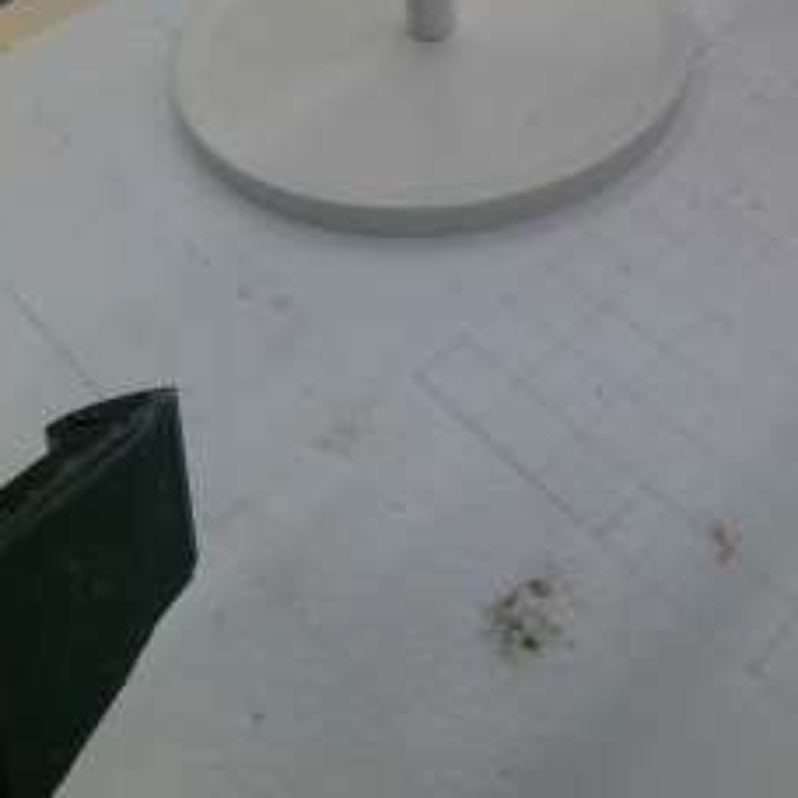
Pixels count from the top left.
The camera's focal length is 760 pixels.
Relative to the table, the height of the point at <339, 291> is 0.0 cm.
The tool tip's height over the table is 9.5 cm.
